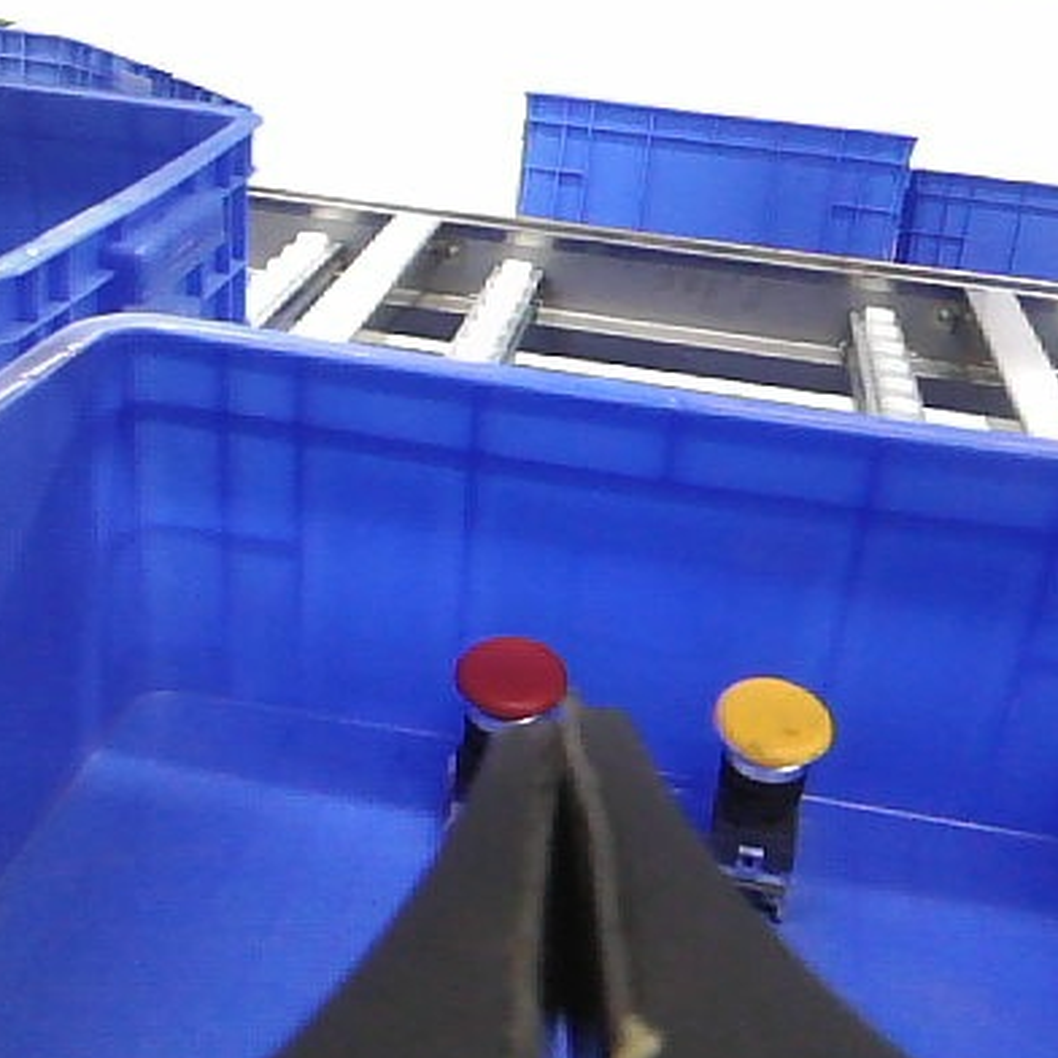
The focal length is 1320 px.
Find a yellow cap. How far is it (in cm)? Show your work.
Position in the image: (775, 721)
Edges: (716, 723), (832, 723)
Apparent size = 832 − 716 = 116 px
True size ≈ 3.7 cm
Depth = focal length × true size / apparent size = 1320 × 3.7 / 116 = 42.1 cm
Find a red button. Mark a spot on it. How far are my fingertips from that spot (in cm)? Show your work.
Where the fingertips would meet: at (563, 816), depth ≈ 11.7 cm
Red button: at (511, 676), depth ≈ 43.4 cm
Forward = object depth − fingertip depth = 43.4 − 11.7 = 31.7 cm
Right of the fingertips ≈ -1.5 cm
Down from the fingertips ≈ 4.0 cm
Total distance = √(forward² + right² + down²) = √(31.7² + (-1.5)² + 4.0²) = 32.0 cm
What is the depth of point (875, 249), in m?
1.216
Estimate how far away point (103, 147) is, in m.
0.724
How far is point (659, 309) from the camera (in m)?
0.994
